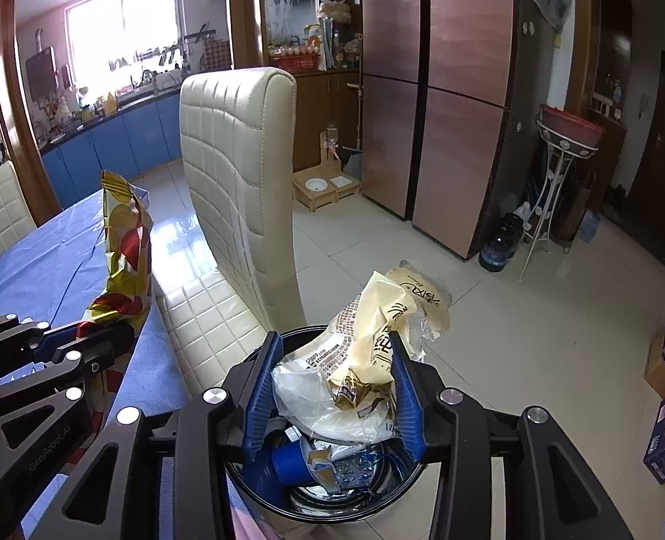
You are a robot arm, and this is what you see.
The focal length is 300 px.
Prompt: Depth estimate for the spot at 252,208, please. Report lengths in metres.
Response: 0.33

Prompt: Compared with the spot at 327,102, is the spot at 264,50 closer to the camera? Reply YES or NO.
Response: YES

Prompt: the camera and the spot at 423,165 more than 0.68m apart? Reply YES or NO.
Response: YES

Prompt: I want to know how far the spot at 301,230 is from the camera. Report lengths in metres.
Response: 1.64

Prompt: The spot at 498,87 is how far from the camera in metres?
Response: 0.83

Prompt: how far away is the spot at 179,299 from the camera in this shot
Report lengths in metres.
Response: 0.69

Prompt: I'm wondering how far the spot at 179,299 is from the spot at 423,165. Report lengths in metres.
Response: 1.22

